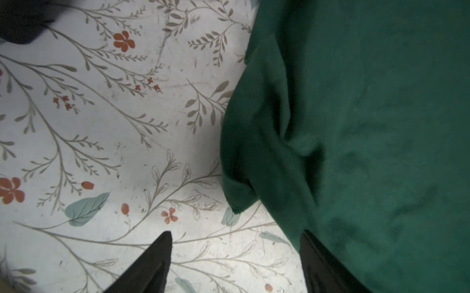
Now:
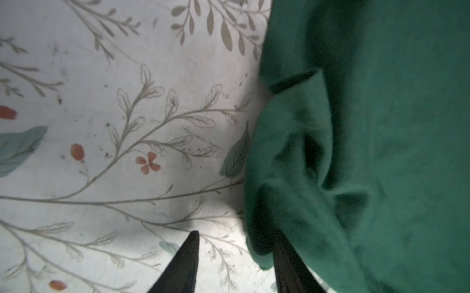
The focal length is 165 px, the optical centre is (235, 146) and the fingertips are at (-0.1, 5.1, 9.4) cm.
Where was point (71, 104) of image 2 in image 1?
[124, 178]
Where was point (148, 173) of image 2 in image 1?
[169, 223]
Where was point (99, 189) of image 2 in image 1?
[136, 234]
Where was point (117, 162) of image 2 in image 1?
[149, 215]
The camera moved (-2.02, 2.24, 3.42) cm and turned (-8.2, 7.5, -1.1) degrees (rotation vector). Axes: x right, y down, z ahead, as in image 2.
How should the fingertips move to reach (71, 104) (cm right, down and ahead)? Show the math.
In image 1: (124, 178)
Lens distortion: small, but non-square pixels can throw off triangulation
Estimated depth ≈ 7.9 cm
Right of the camera = (x − centre x) × depth ÷ focal length = (71 − 235) × 7.9 ÷ 165 = -7.9 cm
Down from the camera = (y − centre y) × depth ÷ focal length = (104 − 146) × 7.9 ÷ 165 = -2.0 cm
From the fingertips = (right, down, depth) − fingertips = (-7.9, -2.0, 7.9) − (-0.1, 5.1, 9.4) = (-7.8, -7.1, -1.5) cm
Between the fingers? no
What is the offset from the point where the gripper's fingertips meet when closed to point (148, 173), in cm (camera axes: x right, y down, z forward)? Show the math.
In image 1: (169, 223)
Lens distortion: small, but non-square pixels can throw off triangulation
Estimated depth ≈ 9.3 cm
Right of the camera = (x − centre x) × depth ÷ focal length = (148 − 235) × 9.3 ÷ 165 = -4.9 cm
Down from the camera = (y − centre y) × depth ÷ focal length = (173 − 146) × 9.3 ÷ 165 = 1.5 cm
From the fingertips = (right, down, depth) − fingertips = (-4.9, 1.5, 9.3) − (-0.1, 5.1, 9.4) = (-4.8, -3.6, -0.1) cm
Between the fingers? no
